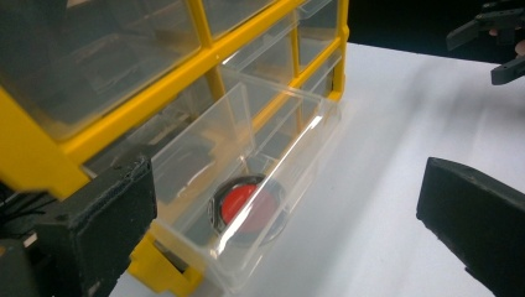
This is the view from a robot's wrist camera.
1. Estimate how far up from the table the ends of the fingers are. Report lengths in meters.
approx. 0.218 m
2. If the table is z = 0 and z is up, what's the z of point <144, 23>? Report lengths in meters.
approx. 0.251 m
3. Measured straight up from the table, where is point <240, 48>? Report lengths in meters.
approx. 0.205 m
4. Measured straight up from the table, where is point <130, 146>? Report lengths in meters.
approx. 0.192 m
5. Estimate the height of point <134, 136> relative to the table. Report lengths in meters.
approx. 0.196 m
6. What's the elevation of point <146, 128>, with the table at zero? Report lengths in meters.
approx. 0.195 m
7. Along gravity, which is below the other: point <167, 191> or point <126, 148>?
point <167, 191>
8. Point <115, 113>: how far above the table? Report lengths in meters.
approx. 0.217 m
